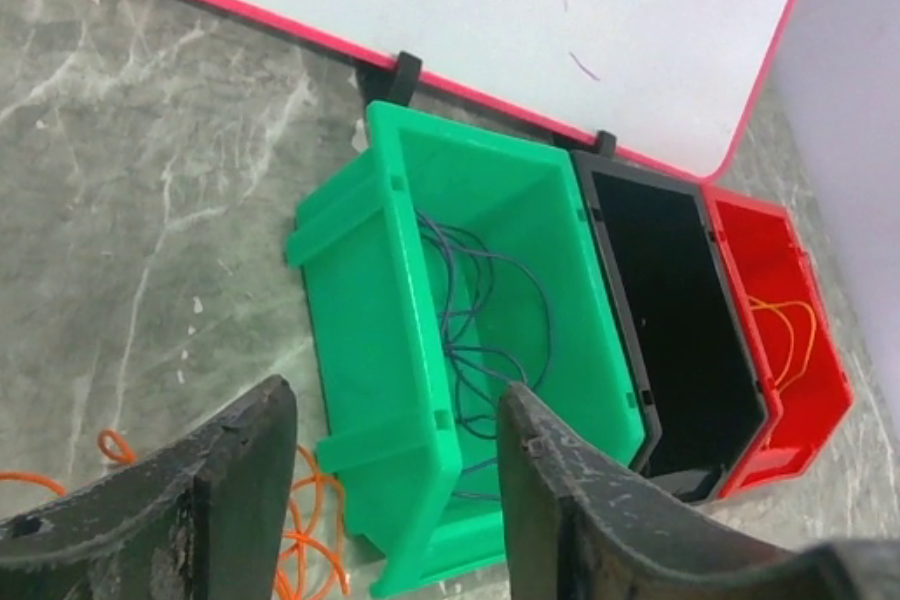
| the green bin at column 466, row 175 along-axis offset from the gripper tips | 0.18 meters |
| the green bin left-right relation to gripper | right |
